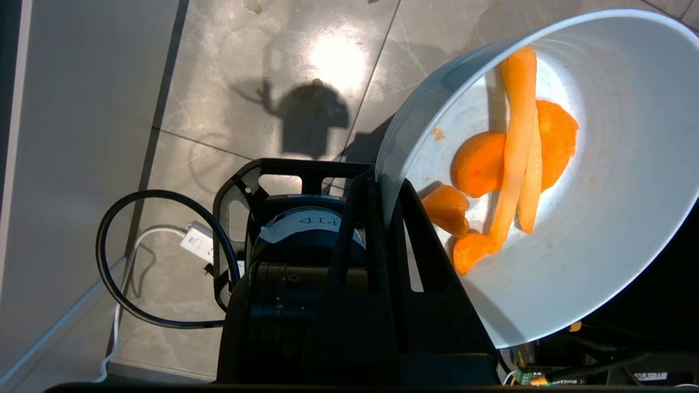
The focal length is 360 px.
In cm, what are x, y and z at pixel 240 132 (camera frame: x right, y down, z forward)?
(-21.7, -14.0, 72.2)

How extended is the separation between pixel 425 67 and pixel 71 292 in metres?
0.73

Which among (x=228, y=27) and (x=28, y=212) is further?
(x=228, y=27)

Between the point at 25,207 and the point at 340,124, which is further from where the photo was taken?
the point at 340,124

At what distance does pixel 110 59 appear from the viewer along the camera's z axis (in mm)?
436

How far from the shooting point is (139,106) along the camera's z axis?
557mm

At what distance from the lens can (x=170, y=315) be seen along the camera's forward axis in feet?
2.70

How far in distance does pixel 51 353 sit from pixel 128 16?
1.551ft

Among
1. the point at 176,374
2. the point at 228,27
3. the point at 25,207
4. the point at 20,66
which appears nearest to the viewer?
the point at 20,66

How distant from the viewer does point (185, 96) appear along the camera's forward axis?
69.0 cm

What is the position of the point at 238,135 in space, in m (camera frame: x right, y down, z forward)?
(-0.221, -0.136, 0.723)

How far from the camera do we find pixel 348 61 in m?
0.70

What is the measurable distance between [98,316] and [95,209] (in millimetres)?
244

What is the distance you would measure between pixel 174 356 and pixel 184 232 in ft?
1.09

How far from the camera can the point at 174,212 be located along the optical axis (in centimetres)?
75.6

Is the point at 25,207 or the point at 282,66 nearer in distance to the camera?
the point at 25,207

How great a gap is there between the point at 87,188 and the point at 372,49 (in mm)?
543

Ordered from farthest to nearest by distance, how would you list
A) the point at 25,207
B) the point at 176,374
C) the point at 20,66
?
the point at 176,374, the point at 25,207, the point at 20,66

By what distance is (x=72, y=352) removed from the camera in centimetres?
56.8

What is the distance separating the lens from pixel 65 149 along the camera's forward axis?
0.40 m

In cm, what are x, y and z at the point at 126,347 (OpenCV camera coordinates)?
(-52.5, 34.6, 84.0)

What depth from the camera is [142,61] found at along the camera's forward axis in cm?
52.2

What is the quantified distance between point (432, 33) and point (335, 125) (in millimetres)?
269
